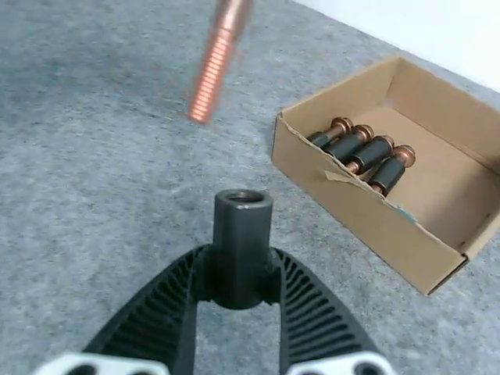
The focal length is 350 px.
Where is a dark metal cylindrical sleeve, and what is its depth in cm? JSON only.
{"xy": [240, 253], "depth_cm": 10.9}
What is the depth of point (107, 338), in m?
0.079
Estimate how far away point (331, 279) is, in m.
0.231
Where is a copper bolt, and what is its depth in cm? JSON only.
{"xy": [231, 15], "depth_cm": 11.3}
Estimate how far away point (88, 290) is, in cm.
21.1
